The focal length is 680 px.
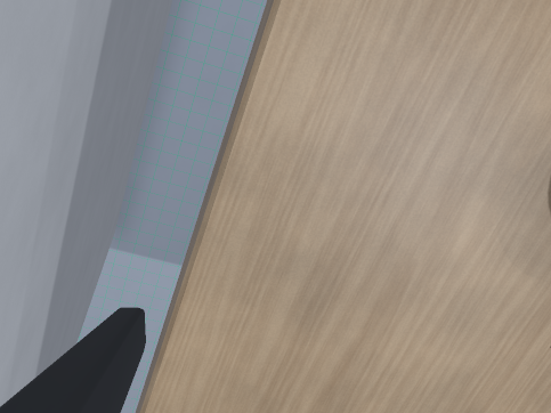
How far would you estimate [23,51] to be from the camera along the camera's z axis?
0.700 ft

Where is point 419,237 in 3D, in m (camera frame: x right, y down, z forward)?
(0.056, 0.012, 0.262)

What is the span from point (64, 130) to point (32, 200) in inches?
1.87

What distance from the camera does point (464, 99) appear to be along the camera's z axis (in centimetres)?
23.0

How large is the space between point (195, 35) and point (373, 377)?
0.76 metres

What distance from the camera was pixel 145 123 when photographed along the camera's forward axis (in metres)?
1.05

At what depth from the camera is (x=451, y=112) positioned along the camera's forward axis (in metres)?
0.23

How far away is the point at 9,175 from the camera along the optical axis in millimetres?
243

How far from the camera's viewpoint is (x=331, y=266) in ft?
0.88

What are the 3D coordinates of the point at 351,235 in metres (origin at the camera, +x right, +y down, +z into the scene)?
(0.029, 0.011, 0.261)

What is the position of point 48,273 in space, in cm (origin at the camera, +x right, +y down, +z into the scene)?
(-14.0, 4.1, 42.9)

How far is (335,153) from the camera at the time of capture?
242 mm

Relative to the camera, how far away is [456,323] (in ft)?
0.94

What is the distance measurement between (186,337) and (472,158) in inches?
5.45

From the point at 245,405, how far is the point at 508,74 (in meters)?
0.18

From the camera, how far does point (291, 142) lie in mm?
239
